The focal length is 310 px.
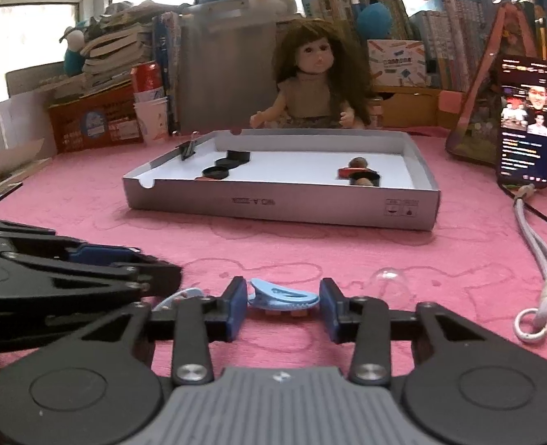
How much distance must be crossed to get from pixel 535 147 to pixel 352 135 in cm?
26.3

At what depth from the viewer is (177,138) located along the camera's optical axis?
0.632 meters

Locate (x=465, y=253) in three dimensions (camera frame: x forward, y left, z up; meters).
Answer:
(0.195, -0.142, -0.024)

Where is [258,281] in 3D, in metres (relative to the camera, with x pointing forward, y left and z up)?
(0.162, 0.008, -0.032)

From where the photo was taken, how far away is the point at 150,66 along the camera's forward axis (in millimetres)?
540

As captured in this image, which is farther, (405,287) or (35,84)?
(35,84)

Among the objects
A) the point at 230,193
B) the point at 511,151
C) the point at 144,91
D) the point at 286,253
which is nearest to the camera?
the point at 286,253

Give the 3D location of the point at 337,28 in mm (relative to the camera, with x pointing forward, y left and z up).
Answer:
(445, -109, 334)

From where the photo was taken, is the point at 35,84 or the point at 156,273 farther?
the point at 35,84

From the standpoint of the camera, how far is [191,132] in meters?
0.644

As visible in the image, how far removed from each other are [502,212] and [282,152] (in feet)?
1.022

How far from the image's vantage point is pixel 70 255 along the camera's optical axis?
15.7 centimetres

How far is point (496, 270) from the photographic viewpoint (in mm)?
172

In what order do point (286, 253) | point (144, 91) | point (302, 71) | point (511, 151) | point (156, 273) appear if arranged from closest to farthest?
point (156, 273), point (286, 253), point (511, 151), point (302, 71), point (144, 91)

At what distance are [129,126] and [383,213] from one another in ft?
2.155

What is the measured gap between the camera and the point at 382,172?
351 millimetres

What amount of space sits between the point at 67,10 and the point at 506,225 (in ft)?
4.117

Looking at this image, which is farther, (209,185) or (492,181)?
(492,181)

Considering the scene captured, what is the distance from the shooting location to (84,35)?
62.1cm

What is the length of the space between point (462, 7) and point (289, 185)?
23.36 inches

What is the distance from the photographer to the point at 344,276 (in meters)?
0.192

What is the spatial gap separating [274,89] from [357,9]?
0.262 meters

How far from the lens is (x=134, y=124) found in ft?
2.165
